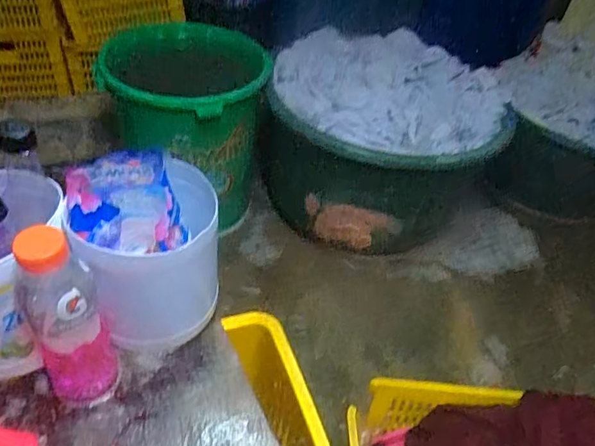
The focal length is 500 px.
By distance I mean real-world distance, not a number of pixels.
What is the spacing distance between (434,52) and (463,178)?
1.799 feet

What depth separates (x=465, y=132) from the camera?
1430 millimetres

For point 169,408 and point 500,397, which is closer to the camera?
point 169,408

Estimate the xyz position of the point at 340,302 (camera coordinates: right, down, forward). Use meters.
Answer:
(0.142, 0.262, 1.639)

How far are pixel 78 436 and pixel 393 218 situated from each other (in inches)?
44.10

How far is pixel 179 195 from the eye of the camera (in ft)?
1.844

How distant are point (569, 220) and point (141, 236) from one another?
1.666 m

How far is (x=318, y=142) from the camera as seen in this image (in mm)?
1418

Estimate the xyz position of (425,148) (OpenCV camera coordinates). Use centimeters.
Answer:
(33.4, -19.4, 130.8)

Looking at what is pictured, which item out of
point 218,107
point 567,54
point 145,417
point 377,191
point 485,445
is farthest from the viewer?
point 567,54

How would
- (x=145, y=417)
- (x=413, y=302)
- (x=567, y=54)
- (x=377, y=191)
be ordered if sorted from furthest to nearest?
(x=567, y=54) → (x=413, y=302) → (x=377, y=191) → (x=145, y=417)

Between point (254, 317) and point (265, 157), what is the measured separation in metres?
0.910

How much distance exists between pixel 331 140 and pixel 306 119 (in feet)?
0.299

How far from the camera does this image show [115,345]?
556 mm

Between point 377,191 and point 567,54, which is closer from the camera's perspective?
point 377,191

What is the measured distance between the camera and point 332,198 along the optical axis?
149.4cm

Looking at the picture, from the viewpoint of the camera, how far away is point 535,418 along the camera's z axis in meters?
0.867

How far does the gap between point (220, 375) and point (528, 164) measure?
1468mm

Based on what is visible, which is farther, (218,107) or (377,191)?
(377,191)

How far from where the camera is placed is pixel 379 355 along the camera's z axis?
1.305 meters

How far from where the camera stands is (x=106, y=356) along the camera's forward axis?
51.7cm

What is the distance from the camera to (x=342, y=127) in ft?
4.473

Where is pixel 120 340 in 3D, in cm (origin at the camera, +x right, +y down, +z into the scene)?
(-19.5, 13.0, 55.2)
